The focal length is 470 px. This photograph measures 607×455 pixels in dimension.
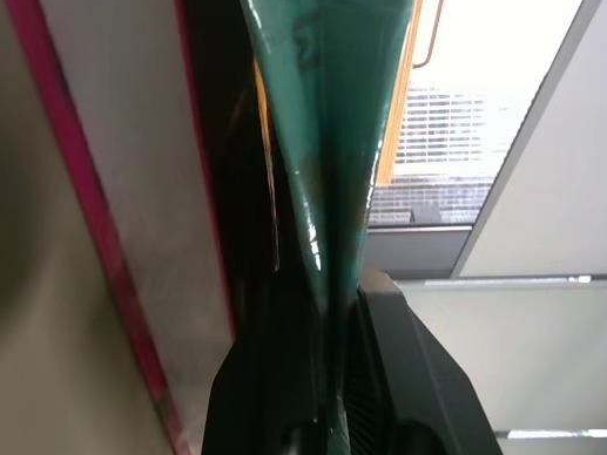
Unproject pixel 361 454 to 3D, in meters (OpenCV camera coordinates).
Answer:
(0.009, 0.034, 0.069)

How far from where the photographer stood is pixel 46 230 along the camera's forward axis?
7.9 centimetres

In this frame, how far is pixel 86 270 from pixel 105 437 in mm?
39

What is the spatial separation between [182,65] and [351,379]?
0.189 ft

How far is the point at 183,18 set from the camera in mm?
73

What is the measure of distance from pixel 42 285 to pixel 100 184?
0.069ft

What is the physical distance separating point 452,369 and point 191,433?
87 mm

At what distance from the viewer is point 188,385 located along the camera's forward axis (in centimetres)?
11.6

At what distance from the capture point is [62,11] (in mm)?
73

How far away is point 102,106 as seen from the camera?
79 mm

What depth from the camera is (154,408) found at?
0.119 meters

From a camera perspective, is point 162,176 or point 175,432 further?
point 175,432

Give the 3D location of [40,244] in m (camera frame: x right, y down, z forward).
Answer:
(-0.046, 0.003, 0.078)

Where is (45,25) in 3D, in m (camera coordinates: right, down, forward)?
(-0.042, -0.033, 0.073)

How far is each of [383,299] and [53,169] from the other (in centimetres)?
6.1

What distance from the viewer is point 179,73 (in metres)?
0.077

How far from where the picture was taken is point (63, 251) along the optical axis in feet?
0.273

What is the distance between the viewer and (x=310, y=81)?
6.5 cm

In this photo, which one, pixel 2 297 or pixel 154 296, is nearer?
pixel 2 297

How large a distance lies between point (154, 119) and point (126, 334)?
5.2 cm
